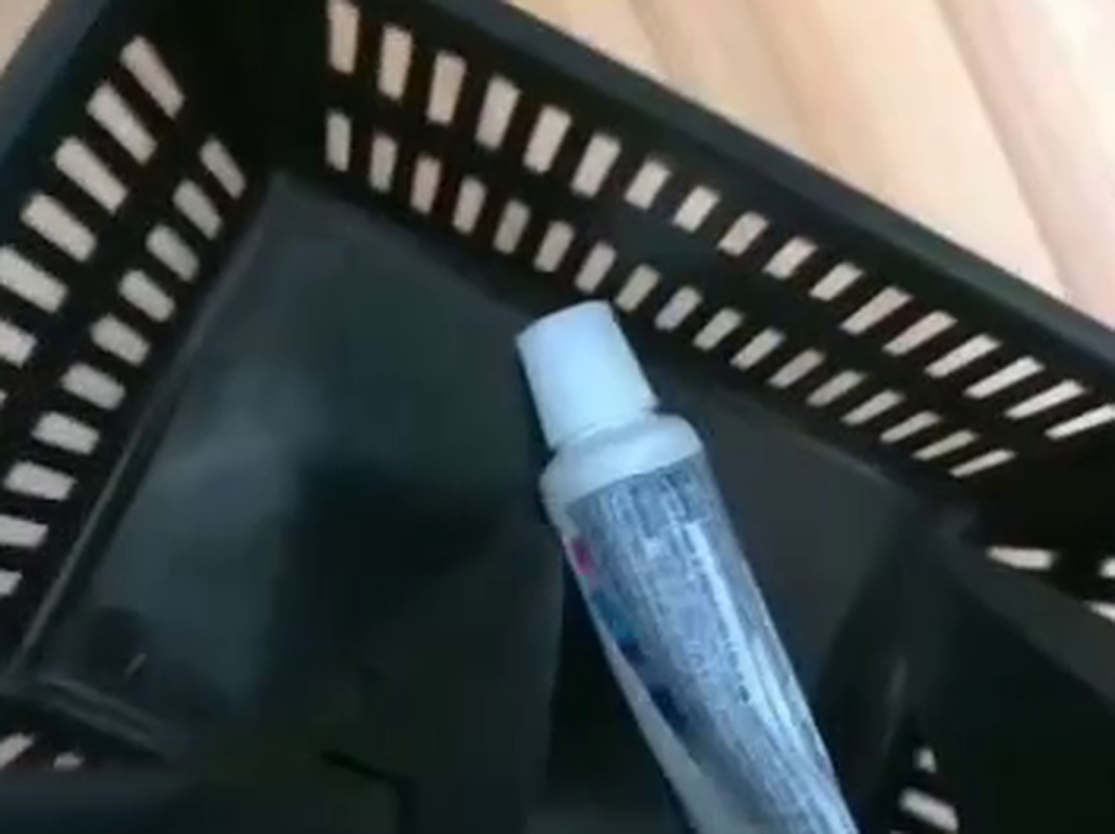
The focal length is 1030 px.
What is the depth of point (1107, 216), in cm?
19.6
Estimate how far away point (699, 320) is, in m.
0.156
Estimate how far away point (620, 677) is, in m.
0.149
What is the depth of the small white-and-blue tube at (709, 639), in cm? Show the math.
True size ≈ 2.4 cm
Endpoints: (617, 678), (769, 615)
Size in pixels = √((769 - 617)² + (678 - 615)²) = 165 px
Depth = focal length × true size / size in pixels = 1030 × 2.4 / 165 = 15.0 cm
